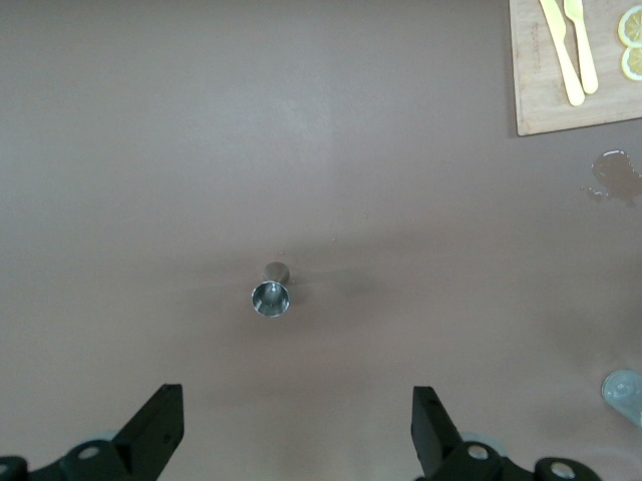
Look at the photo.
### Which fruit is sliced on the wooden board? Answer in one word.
Lemon

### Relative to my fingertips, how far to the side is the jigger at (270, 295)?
Left by 62 millimeters.

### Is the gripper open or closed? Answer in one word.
Open

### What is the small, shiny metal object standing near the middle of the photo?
A metal jigger

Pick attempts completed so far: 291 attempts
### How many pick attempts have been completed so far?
So far, 291 pick attempts have been completed.

